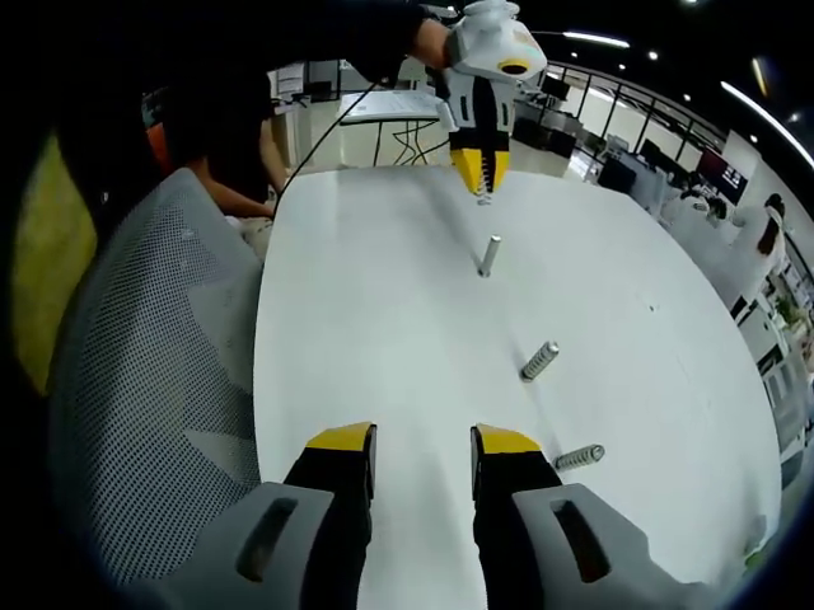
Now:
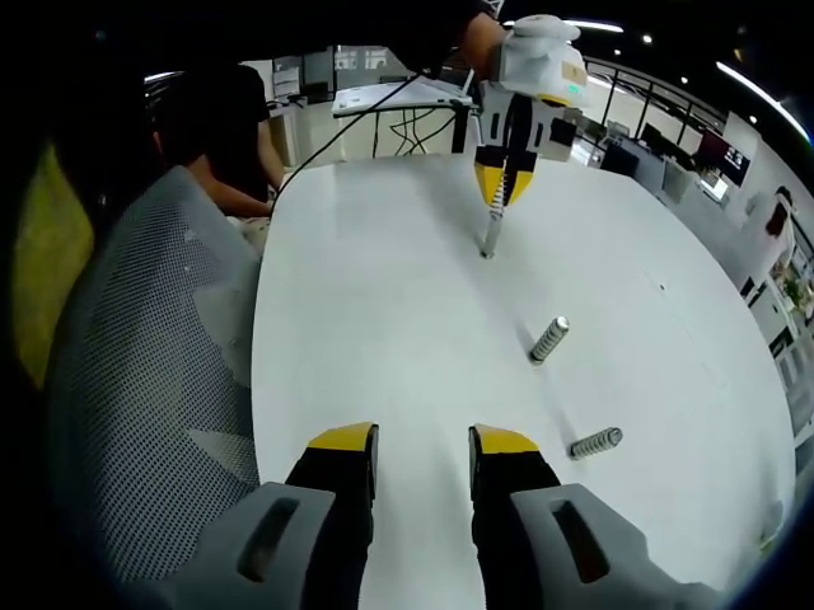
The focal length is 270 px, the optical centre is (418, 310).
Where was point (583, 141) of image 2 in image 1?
[581, 153]
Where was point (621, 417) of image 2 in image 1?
[605, 433]
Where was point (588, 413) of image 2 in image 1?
[573, 428]
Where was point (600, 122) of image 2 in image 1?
[600, 135]
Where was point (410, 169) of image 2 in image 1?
[410, 179]
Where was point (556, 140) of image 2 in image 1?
[554, 151]
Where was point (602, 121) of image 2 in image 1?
[602, 134]
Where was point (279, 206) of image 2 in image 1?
[280, 209]
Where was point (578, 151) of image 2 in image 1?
[576, 164]
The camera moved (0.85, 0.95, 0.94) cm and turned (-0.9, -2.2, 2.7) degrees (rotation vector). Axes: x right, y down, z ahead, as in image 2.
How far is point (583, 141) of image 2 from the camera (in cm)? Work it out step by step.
Match in image 1: (581, 153)
Lens distortion: too large to triangulate
Depth by eye ~ 398.6 cm
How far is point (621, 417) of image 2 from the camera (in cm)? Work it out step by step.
Match in image 1: (605, 433)
Lens distortion: too large to triangulate
Depth by eye ~ 19.4 cm
